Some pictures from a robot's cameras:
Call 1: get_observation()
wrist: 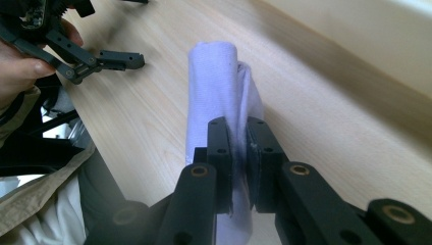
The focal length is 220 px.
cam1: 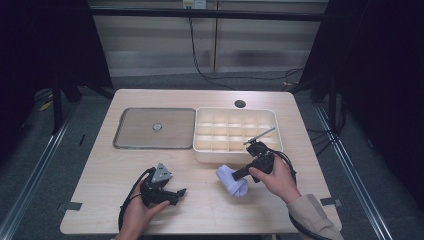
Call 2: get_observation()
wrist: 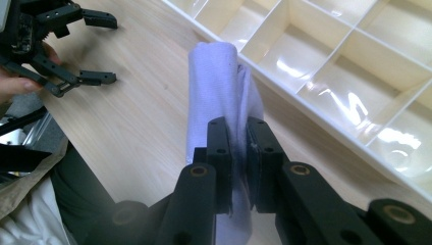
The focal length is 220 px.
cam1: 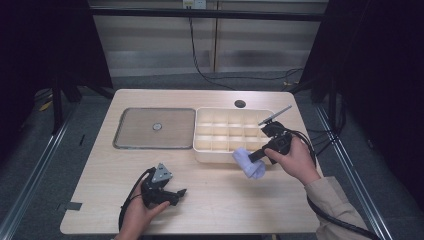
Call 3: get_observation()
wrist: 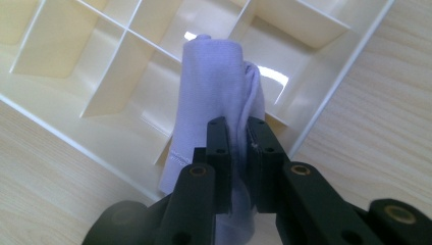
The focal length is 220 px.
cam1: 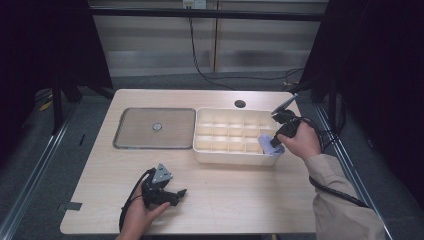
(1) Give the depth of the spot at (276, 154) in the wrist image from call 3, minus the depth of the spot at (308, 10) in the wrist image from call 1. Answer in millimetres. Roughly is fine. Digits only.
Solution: -82
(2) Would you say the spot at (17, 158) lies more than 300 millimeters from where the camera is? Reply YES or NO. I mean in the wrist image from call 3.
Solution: NO
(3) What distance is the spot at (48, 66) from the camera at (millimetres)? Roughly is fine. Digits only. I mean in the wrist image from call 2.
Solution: 245
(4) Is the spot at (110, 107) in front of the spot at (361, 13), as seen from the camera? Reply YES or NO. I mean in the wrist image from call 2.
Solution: NO
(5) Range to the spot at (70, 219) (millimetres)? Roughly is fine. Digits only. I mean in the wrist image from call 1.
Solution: 328
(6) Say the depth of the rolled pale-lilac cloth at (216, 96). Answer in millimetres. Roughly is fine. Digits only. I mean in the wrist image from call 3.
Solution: 103
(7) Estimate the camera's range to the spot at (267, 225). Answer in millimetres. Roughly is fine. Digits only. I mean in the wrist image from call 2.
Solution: 205
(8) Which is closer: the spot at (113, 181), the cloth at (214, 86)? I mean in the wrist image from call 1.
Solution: cloth at (214, 86)
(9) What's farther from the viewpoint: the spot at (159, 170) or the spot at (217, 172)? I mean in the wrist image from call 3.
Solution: spot at (159, 170)
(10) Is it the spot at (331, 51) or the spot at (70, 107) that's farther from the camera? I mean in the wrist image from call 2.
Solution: spot at (70, 107)
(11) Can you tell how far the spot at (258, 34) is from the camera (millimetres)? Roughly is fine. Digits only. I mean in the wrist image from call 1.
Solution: 175
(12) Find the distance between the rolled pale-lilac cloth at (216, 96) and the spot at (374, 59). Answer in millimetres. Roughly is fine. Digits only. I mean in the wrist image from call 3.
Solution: 138
